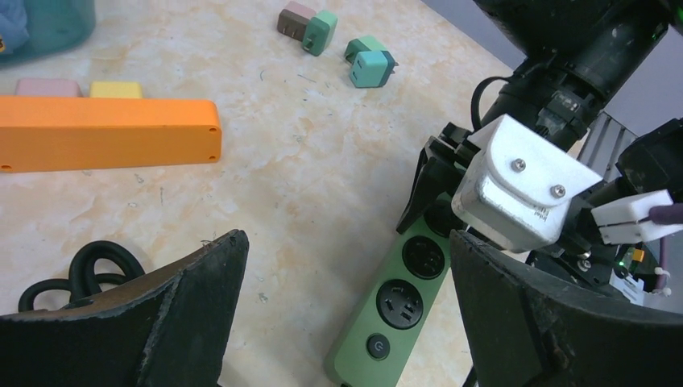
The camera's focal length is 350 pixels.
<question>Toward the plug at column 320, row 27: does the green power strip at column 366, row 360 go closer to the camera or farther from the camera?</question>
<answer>farther</answer>
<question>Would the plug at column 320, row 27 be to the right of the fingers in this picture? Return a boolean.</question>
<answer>false</answer>
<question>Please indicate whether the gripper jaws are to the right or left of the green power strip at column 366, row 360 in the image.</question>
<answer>left</answer>
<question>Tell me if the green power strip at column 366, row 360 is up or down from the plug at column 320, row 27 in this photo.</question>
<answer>down</answer>
